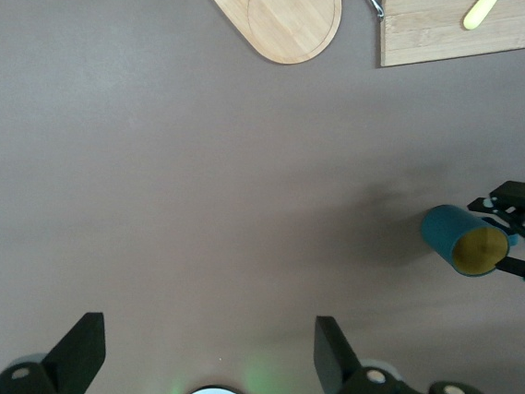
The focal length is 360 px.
> If air were blown at the dark teal cup from the outside inward toward the photo's middle, which way would the dark teal cup be pushed, left or right?
A: right B: left
B
> Turning the camera which way, right or left, would fail to move the dark teal cup toward the centre of the frame?
A: right B: left
B
> On a centred gripper, which side is a bumper pad against the cutting board at (425, 6) least needed, right or left?
A: right B: left
B
